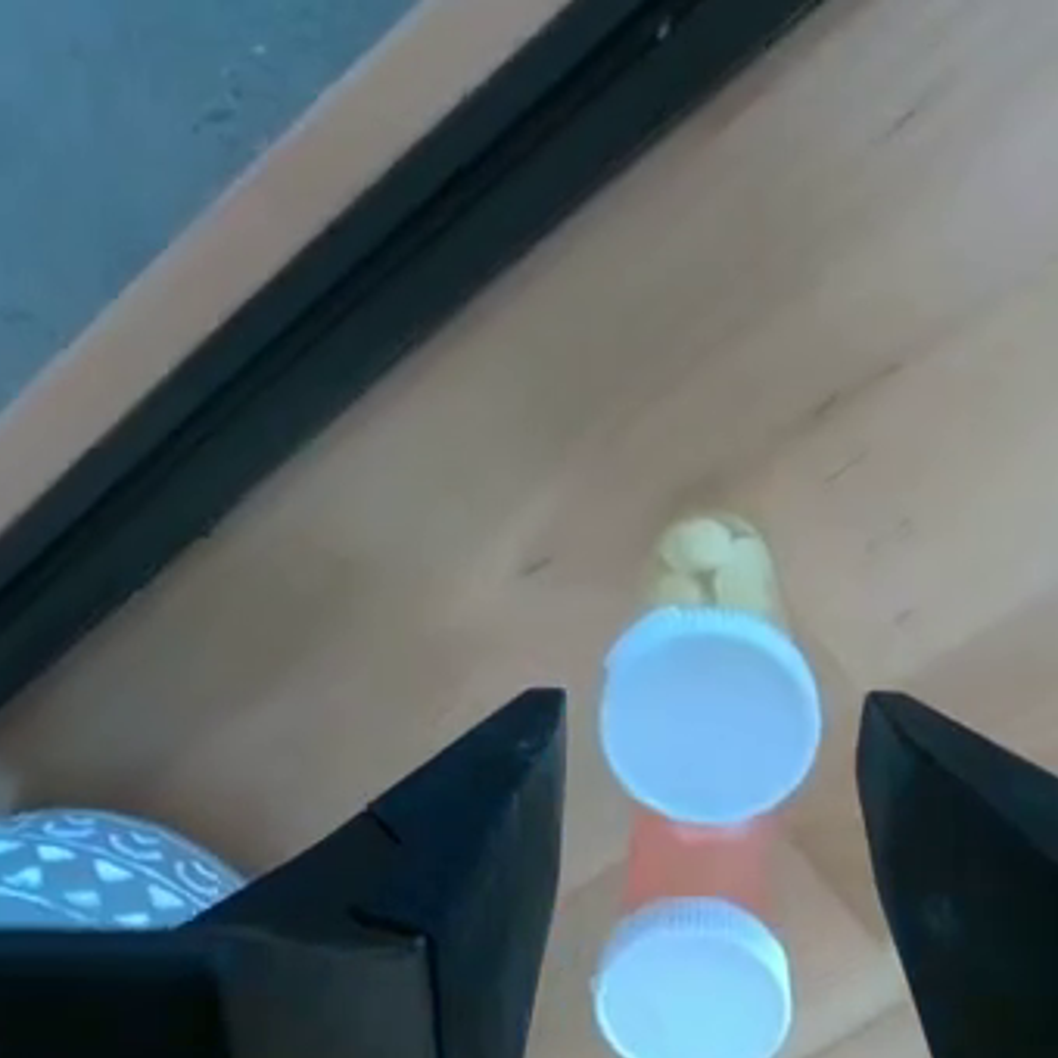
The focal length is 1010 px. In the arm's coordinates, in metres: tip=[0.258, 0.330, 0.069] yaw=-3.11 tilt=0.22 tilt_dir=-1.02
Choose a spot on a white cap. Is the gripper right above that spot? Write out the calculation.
White cap: pixel (695, 963)
Where the gripper would land: (718, 729)
Error right in the image ≈ -0.003 m
Error up in the image ≈ -0.034 m
Image right, in the arm's axes = (cos(yaw), sin(yaw)) = (cos(-3.11), sin(-3.11)) = (-1.000, -0.032)
Image up, in the arm's axes = (-sin(yaw), cos(yaw)) = (0.032, -1.000)
Move = error right * image right + error up * image up = -0.003 * (-1.000, -0.032) + (-0.034) * (0.032, -1.000) = (0.002, 0.034) m
Target = tip + move = (0.258, 0.330) + (0.002, 0.034) = (0.260, 0.364) m
Length of the move = sqrt(0.002^2 + 0.034^2) = 0.034 m
Lined up (within 0.02 m)? 0.034 >= 0.02, so no
